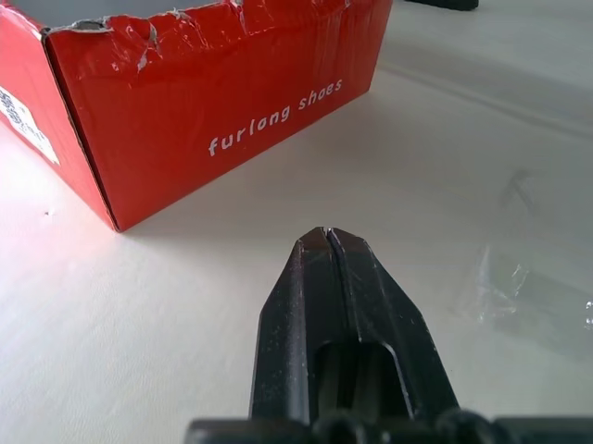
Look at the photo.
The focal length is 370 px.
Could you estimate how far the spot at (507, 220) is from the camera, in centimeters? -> 17.4 cm
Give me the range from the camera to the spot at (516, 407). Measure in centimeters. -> 11.6 cm
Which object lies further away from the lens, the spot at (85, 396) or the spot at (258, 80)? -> The spot at (258, 80)
